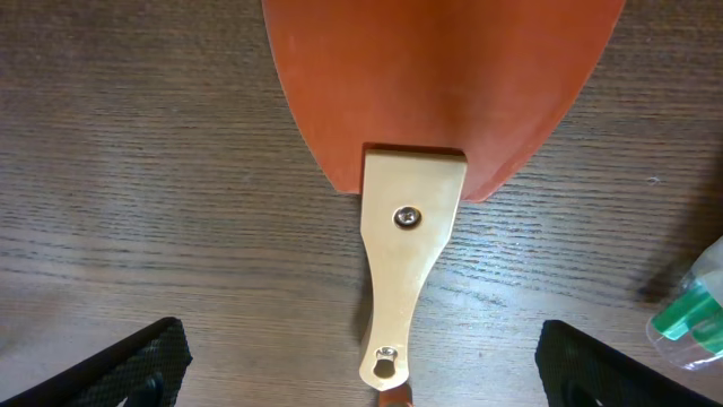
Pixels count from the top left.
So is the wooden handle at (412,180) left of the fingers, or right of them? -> right
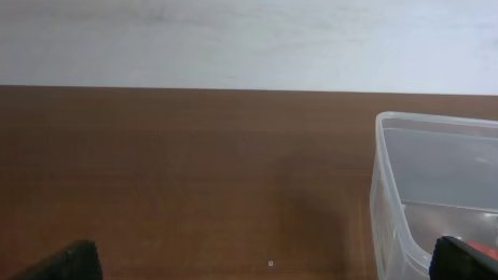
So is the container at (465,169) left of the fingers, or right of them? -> right
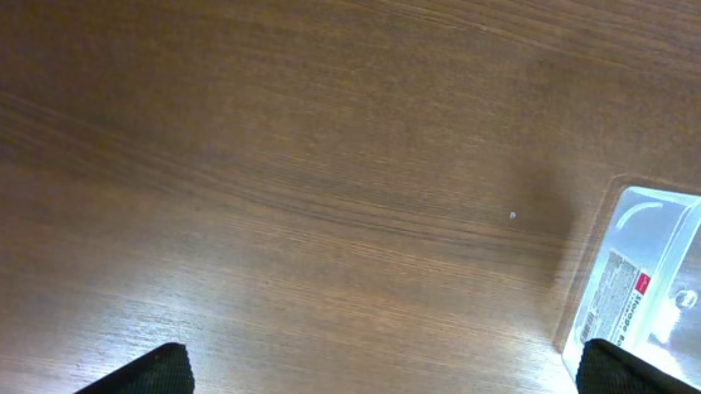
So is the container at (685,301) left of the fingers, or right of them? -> right
